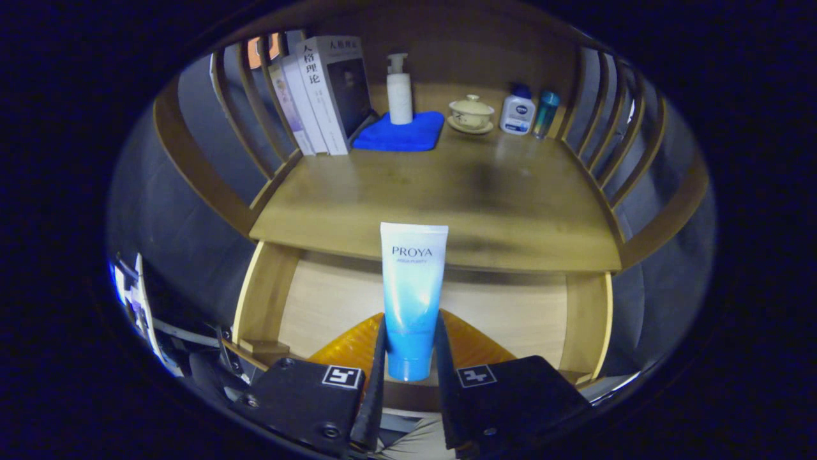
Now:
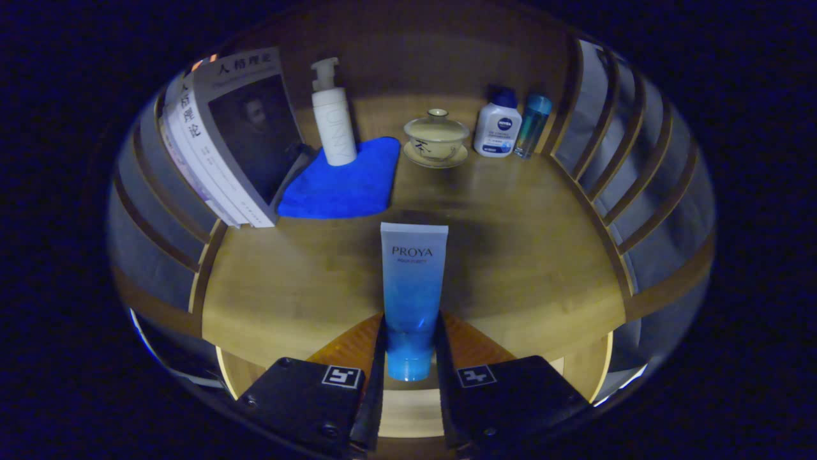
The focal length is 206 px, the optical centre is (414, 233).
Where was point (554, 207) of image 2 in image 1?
[554, 169]
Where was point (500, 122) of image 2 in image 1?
[518, 108]
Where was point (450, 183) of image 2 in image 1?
[478, 143]
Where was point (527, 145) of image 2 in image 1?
[542, 129]
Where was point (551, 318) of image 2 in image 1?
[543, 228]
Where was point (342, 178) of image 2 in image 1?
[403, 129]
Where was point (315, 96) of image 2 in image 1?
[389, 76]
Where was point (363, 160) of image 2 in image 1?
[417, 122]
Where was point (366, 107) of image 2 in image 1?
[423, 89]
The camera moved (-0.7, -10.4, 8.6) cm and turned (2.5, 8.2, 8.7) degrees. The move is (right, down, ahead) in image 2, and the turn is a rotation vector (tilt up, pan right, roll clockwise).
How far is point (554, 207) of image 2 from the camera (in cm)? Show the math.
In image 1: (554, 169)
Lens distortion: too large to triangulate
Depth ≈ 21.7 cm
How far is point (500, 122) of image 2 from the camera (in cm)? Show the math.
In image 1: (518, 108)
Lens distortion: too large to triangulate
Depth ≈ 21.6 cm
